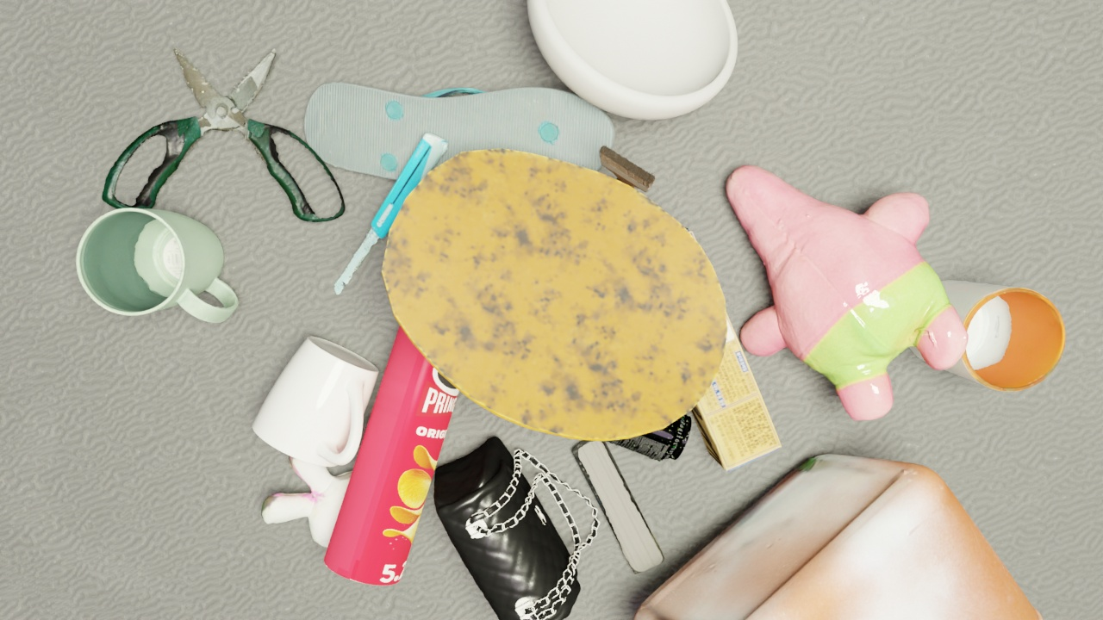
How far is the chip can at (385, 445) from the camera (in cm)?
67.5
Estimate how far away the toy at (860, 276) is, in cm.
66.3
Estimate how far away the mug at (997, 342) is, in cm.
66.5
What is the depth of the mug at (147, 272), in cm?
65.4
